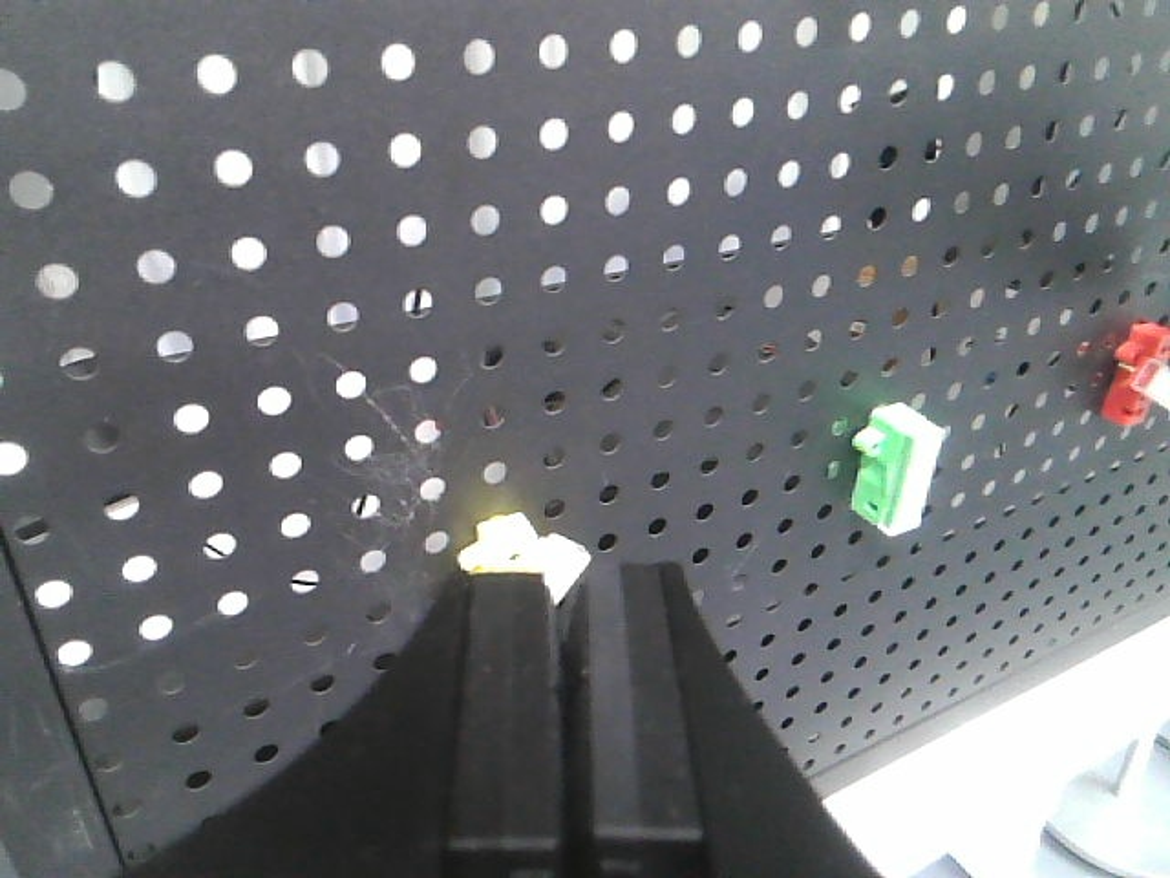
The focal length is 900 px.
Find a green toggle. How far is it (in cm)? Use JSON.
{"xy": [896, 467], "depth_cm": 25.7}
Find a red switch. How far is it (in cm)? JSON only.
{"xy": [1138, 372], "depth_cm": 30.8}
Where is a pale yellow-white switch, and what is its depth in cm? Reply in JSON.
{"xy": [521, 546], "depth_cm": 21.8}
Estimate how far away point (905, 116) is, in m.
0.23
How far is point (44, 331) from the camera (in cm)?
16.1
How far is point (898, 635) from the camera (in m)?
0.34
